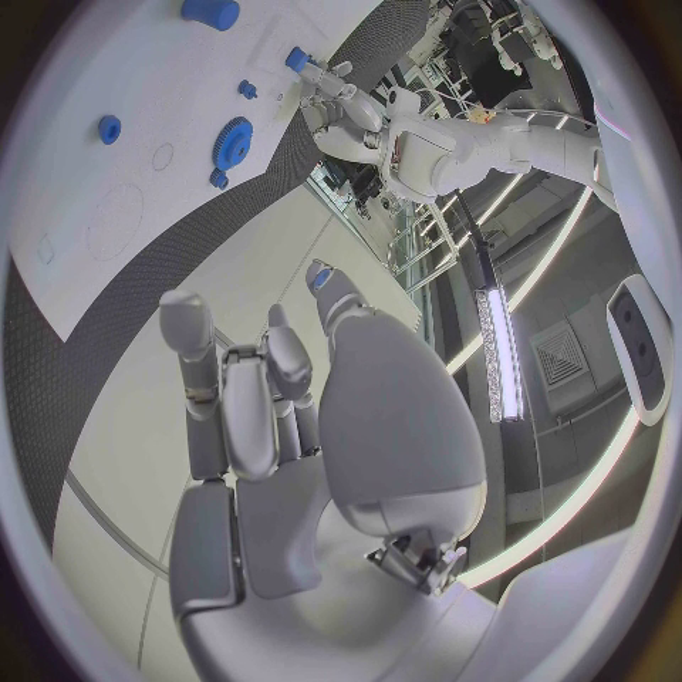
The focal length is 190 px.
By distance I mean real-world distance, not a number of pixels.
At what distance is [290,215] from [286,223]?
0.057 m

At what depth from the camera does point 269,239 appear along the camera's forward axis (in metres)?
1.050

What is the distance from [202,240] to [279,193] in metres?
0.310

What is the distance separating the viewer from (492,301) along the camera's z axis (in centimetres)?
54.6

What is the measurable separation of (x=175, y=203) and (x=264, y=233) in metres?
0.985

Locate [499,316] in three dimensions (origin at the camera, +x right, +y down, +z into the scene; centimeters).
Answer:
(57.3, -6.5, 52.0)

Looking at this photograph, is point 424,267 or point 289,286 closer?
point 289,286

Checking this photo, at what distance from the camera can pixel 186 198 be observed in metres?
0.168

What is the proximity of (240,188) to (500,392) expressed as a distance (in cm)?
82.7

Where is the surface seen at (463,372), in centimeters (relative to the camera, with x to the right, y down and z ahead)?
(168.0, 35.1, 215.4)

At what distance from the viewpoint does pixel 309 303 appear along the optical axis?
118.3 cm

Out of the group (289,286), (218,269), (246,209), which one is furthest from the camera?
(289,286)

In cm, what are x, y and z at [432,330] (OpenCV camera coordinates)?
(153.8, -11.4, 279.2)

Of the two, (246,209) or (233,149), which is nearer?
(233,149)

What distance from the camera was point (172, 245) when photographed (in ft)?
0.650

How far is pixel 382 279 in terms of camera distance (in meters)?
1.406

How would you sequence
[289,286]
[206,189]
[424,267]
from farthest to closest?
[424,267]
[289,286]
[206,189]

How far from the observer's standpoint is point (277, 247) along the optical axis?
1078 mm

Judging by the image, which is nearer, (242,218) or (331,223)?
(242,218)

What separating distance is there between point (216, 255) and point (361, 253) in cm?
95.1

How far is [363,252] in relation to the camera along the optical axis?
132.5 centimetres

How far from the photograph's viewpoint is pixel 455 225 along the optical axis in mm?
2910

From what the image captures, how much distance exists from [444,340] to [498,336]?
2.544 meters
